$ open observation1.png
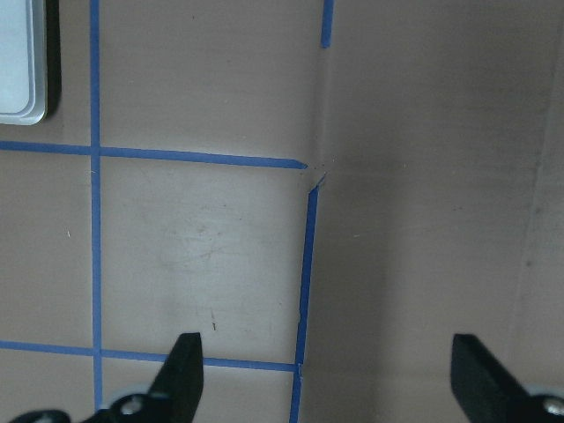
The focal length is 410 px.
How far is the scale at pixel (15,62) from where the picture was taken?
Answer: 0.400 m.
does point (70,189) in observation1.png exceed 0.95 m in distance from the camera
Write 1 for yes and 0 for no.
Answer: 0
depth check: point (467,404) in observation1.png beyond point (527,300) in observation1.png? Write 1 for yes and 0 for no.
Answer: 0
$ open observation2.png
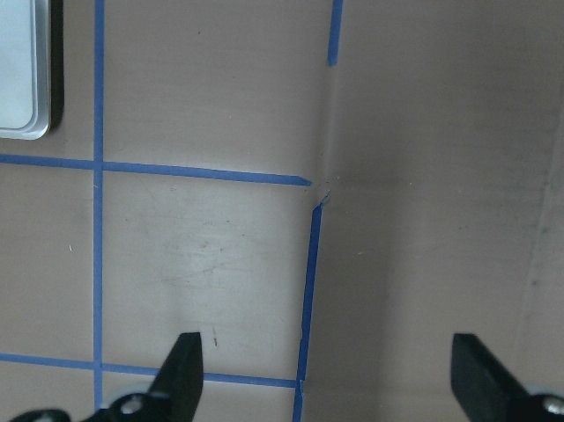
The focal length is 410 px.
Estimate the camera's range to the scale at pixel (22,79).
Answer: 0.397 m.
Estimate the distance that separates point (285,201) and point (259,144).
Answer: 0.066 m.
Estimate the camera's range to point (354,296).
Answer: 0.448 m.
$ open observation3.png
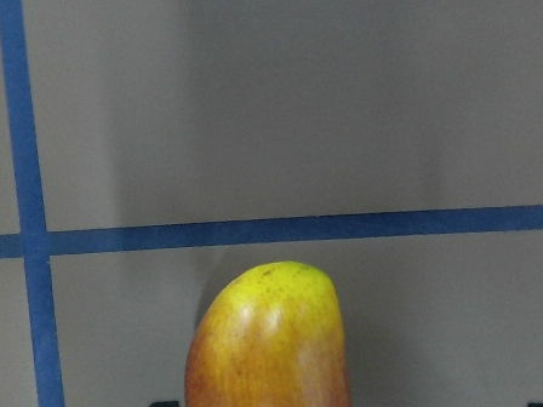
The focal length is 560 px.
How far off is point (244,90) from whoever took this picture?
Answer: 0.225 m.
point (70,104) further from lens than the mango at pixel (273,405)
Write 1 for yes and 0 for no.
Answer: 1
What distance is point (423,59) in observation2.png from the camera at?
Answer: 0.408 m.
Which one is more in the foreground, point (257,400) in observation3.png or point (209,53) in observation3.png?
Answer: Point (257,400) in observation3.png.
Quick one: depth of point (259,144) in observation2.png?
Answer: 0.424 m.
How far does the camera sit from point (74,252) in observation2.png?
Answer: 0.448 m.
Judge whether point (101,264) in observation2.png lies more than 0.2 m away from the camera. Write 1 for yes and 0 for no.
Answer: 1
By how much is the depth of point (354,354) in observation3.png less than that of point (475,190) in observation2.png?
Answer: 0.199 m.
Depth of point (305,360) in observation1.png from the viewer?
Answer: 0.470 m.
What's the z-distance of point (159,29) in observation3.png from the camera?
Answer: 0.224 m.
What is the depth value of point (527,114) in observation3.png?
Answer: 0.223 m.
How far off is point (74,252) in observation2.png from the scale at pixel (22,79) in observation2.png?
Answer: 0.182 m.
